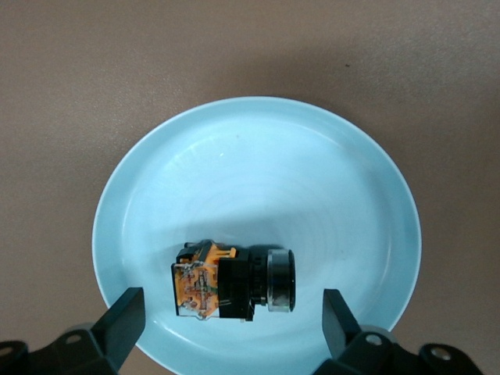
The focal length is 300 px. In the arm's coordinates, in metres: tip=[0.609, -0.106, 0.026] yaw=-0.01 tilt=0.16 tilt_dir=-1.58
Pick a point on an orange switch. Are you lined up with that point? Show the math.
Orange switch: at (233, 279)
Where the gripper would land: (233, 305)
Error right in the picture ≈ 0.000 m
Error up in the picture ≈ 0.015 m
Picture right, in the arm's axes = (cos(yaw), sin(yaw)) = (cos(-0.01), sin(-0.01)) = (1.000, -0.010)
Picture up, in the arm's axes = (-sin(yaw), cos(yaw)) = (0.010, 1.000)
Move = error right · picture right + error up · picture up = 0.000 · (1.000, -0.010) + 0.015 · (0.010, 1.000) = (0.000, 0.015) m
Goal = tip + move = (0.609, -0.106) + (0.000, 0.015) = (0.609, -0.091) m
Distance to move = √(0.000² + 0.015²) = 0.015 m
Lined up (within 0.02 m)? 0.015 < 0.02, so yes
